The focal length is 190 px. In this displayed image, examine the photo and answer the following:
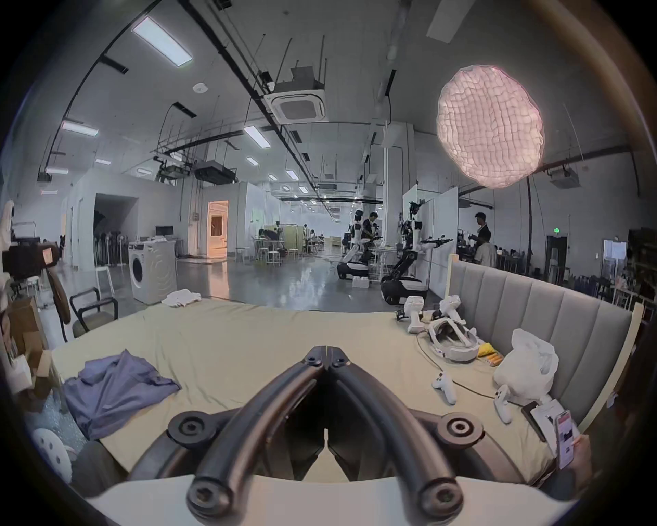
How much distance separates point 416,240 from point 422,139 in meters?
5.891

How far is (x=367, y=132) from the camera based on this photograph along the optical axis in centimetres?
608.8

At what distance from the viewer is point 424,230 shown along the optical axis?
3.685m

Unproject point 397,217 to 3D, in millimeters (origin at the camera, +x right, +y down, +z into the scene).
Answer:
(2172, -1437, 5829)

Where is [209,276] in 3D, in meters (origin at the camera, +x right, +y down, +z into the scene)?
(-2.807, 0.305, 4.028)

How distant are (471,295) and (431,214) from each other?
115.70 inches

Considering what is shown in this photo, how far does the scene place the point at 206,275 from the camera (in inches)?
160.65

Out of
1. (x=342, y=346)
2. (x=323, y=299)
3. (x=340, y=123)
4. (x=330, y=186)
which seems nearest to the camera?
(x=342, y=346)

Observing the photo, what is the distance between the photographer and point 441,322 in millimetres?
801

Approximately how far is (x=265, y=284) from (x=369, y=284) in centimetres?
202.8

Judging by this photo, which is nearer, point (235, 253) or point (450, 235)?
point (450, 235)

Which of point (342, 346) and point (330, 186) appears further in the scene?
point (330, 186)

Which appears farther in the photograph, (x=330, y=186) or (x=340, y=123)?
(x=330, y=186)

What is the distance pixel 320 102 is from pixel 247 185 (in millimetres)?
4944

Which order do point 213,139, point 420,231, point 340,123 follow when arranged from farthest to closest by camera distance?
point 340,123
point 213,139
point 420,231

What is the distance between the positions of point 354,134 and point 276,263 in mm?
5546

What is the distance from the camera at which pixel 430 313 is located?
111.1cm

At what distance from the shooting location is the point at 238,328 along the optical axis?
2.829 ft

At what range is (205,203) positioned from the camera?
6.689 m

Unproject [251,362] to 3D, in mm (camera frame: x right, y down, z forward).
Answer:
(-280, 362, 612)

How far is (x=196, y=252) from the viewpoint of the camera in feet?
21.757

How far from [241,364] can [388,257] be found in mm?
4216

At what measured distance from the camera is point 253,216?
6.985 meters
